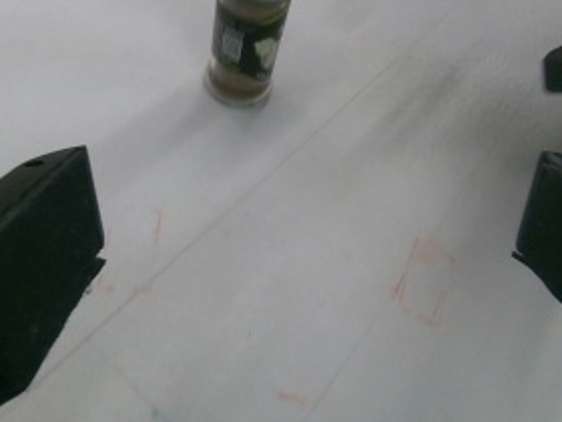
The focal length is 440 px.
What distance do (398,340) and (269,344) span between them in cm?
6.4

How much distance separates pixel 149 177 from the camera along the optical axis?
228 millimetres

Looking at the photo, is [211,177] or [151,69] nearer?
[211,177]

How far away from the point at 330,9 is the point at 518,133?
167 mm

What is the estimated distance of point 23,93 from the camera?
23.8cm

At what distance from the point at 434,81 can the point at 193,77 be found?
0.567 feet

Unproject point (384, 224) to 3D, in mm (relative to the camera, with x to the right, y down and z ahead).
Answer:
(58, 7, 245)

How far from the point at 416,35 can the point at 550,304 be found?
0.715 feet

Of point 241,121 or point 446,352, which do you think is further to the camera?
point 241,121

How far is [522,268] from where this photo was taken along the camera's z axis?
250 mm

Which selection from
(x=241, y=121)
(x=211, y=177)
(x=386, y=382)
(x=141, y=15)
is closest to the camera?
(x=386, y=382)

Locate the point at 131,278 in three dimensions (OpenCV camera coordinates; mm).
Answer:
(-69, 31, 201)

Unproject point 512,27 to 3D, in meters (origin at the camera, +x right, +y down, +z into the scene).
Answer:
(0.202, -0.160, 0.374)

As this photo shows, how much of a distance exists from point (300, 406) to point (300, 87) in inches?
7.50

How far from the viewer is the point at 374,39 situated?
32.4 centimetres

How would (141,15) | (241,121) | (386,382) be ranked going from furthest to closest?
(141,15) → (241,121) → (386,382)

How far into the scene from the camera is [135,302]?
7.71 inches

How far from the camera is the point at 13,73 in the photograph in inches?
9.55

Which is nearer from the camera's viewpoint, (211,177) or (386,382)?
(386,382)

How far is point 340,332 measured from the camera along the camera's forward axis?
0.686 feet

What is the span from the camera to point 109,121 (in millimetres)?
240

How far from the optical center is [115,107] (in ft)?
0.81

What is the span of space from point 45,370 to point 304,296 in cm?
11.5
